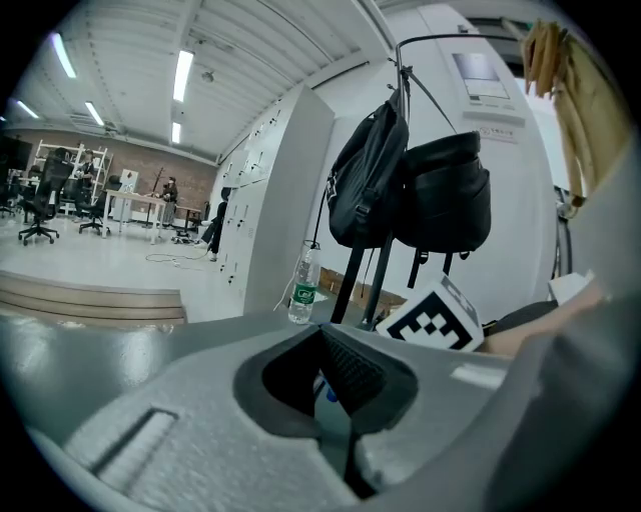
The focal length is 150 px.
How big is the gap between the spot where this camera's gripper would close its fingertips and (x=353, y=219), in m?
0.256

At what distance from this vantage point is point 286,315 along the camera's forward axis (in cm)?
59.8

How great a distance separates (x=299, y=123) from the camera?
91.8cm

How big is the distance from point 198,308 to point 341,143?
5.632 feet

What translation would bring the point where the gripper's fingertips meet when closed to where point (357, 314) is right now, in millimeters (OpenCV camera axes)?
(188, 270, 654)

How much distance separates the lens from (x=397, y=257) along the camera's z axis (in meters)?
0.798

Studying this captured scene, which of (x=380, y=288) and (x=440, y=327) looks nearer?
(x=440, y=327)

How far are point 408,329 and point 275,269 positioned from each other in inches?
41.66

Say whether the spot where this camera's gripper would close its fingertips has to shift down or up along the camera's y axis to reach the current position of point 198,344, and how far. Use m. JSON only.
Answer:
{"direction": "down", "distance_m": 0.191}

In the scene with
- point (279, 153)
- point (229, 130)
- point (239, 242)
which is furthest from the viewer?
point (229, 130)

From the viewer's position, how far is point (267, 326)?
492mm

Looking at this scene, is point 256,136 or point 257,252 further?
point 256,136

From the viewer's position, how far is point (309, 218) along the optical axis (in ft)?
3.979

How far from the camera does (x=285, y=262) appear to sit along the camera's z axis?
1133mm

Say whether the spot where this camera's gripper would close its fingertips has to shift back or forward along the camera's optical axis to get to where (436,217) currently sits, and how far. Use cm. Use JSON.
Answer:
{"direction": "forward", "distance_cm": 14.8}

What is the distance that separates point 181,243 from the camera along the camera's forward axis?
97.04 inches

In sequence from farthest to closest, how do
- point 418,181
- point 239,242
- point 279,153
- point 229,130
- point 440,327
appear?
1. point 229,130
2. point 239,242
3. point 279,153
4. point 418,181
5. point 440,327

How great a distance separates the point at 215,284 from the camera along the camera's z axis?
1353 millimetres

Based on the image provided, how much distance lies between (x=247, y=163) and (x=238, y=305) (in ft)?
4.058

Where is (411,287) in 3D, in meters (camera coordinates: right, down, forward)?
(0.285, 0.105, 0.427)

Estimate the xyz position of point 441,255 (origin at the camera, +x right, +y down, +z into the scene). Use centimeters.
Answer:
(61.3, 0.7, 64.8)

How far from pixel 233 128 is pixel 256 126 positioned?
2.722 m

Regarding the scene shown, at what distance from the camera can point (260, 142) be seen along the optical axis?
1.082m

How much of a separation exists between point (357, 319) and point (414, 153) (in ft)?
2.299

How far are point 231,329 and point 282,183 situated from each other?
912 mm

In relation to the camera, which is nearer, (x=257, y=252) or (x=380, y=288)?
(x=380, y=288)

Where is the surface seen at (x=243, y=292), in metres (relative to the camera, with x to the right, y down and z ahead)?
(-0.530, 0.267, 0.968)
